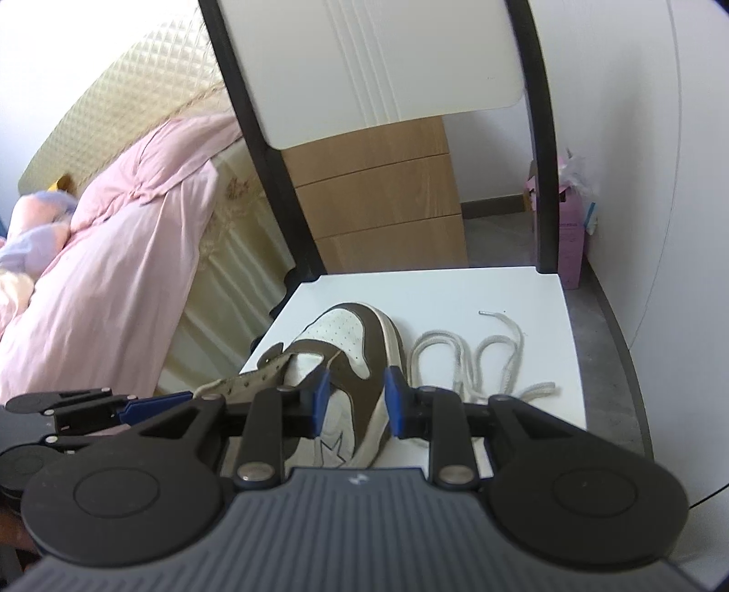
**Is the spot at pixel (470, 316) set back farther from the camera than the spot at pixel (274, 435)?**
Yes

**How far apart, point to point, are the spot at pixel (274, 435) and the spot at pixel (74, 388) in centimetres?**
About 50 cm

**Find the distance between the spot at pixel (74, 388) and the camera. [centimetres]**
About 36 cm

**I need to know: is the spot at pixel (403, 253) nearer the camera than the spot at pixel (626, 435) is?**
No

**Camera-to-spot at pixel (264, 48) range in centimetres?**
About 30 cm

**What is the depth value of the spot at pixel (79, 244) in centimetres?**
About 62 cm

